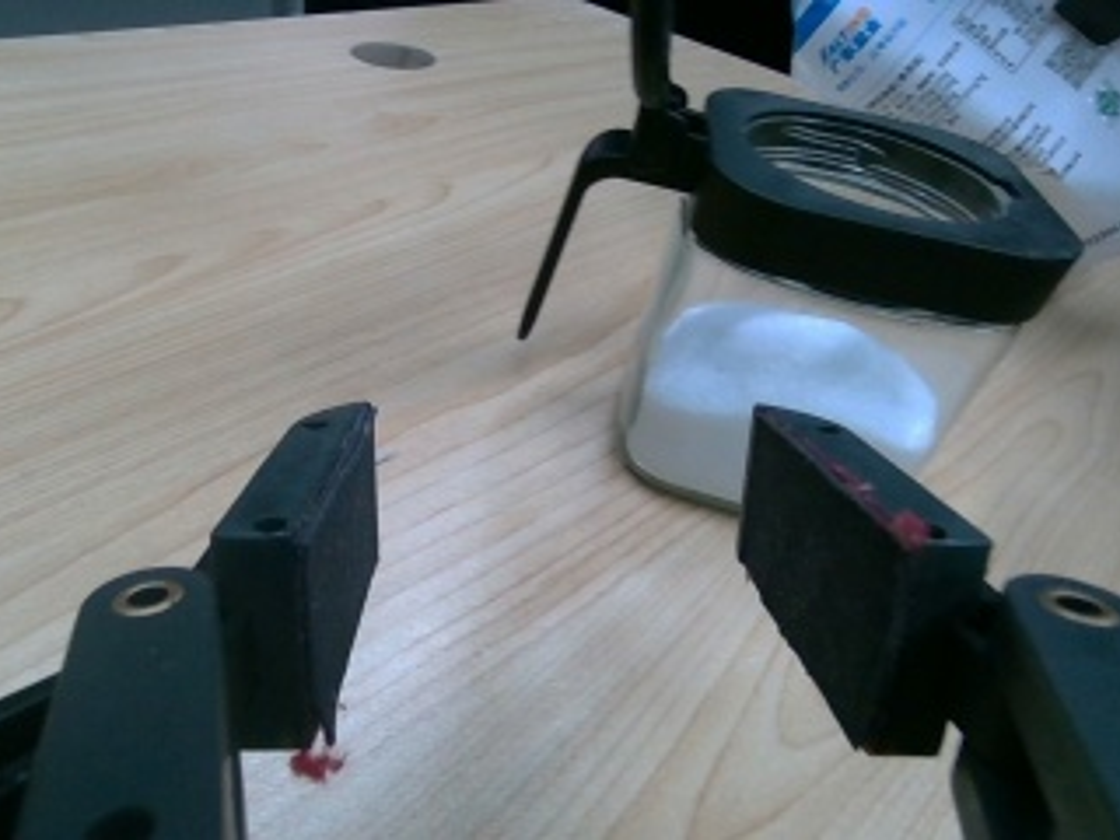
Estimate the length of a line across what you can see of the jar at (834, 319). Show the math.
True size: about 7.0 cm
Opposite edges: (666, 269), (991, 367)
Size in pixels = sqrt((991 - 666)^2 + (367 - 269)^2) = 339 px
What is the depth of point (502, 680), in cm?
15.0
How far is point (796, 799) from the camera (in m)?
0.14
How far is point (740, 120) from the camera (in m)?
0.17
